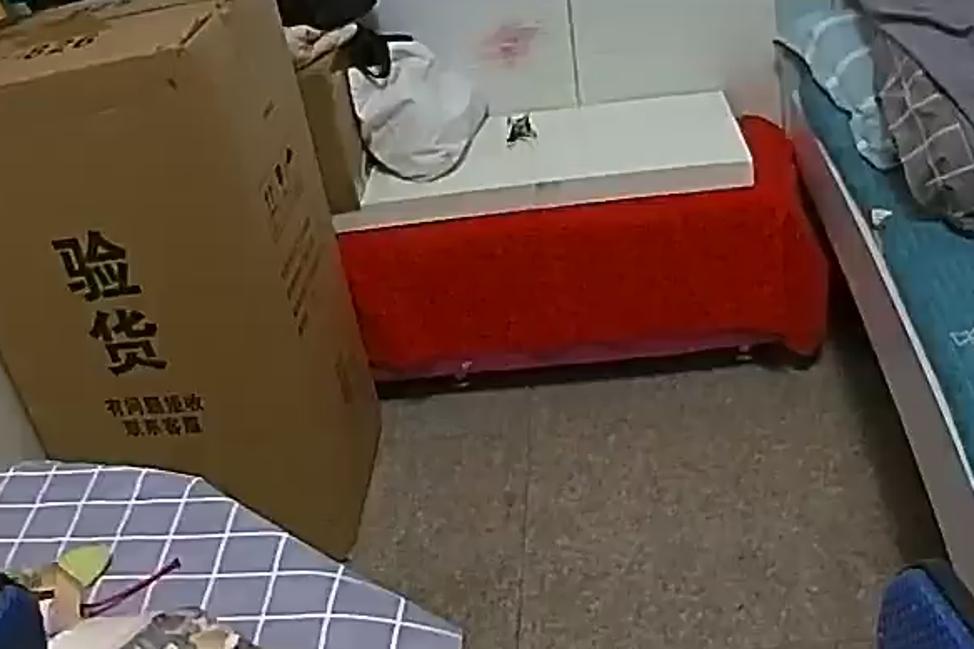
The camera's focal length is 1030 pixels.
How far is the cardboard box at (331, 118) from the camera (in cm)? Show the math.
True span ≈ 24.5 cm
Endpoints: (318, 64), (354, 208)
Apparent span = sqrt((354 - 318)^2 + (208 - 64)^2) = 148 px
Depth = focal length * true span / apparent span = 1030 * 24.5 / 148 = 170.5 cm
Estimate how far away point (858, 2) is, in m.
1.53
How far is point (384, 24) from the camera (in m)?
1.83
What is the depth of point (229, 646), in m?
0.51
